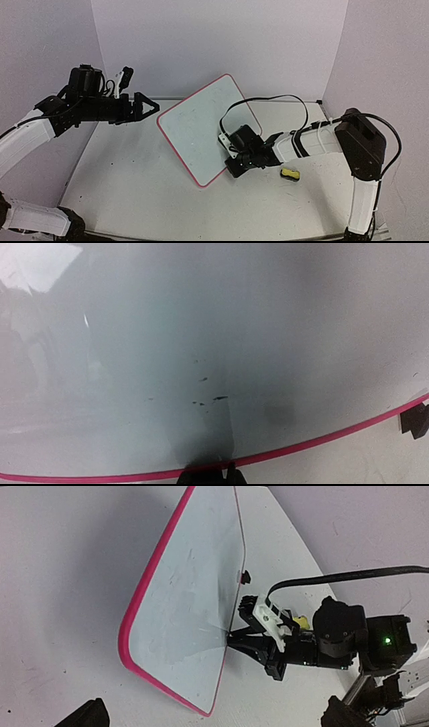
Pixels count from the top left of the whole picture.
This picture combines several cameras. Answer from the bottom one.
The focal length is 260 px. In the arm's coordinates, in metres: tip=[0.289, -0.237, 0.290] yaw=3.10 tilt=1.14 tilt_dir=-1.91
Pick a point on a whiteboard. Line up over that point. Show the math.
Whiteboard: pixel (192, 590)
Spot straight below the gripper: (104, 725)
Gap right in the image ≈ 0.041 m
Gap up in the image ≈ 0.138 m
Image right, in the arm's axes = (cos(yaw), sin(yaw)) = (cos(3.10), sin(3.10)) = (-0.999, 0.042)
Image up, in the arm's axes = (-sin(yaw), cos(yaw)) = (-0.042, -0.999)
Move = gap right × image right + gap up × image up = 0.041 × (-0.999, 0.042) + 0.138 × (-0.042, -0.999) = (-0.047, -0.136) m
New position = tip + move = (0.289, -0.237) + (-0.047, -0.136) = (0.242, -0.373) m
Length of the move = √((-0.047)² + (-0.136)²) = 0.144 m
Lined up before moving (within 0.02 m)? 0.144 ≥ 0.02, so no
